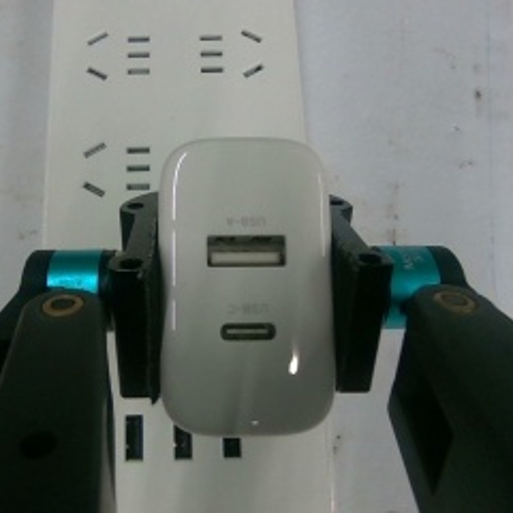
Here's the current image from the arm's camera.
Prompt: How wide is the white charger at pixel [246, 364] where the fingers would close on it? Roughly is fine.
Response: 34 millimetres.

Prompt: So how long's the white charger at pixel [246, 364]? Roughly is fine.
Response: 62 millimetres.

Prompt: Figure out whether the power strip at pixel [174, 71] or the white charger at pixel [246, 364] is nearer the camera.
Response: The white charger.

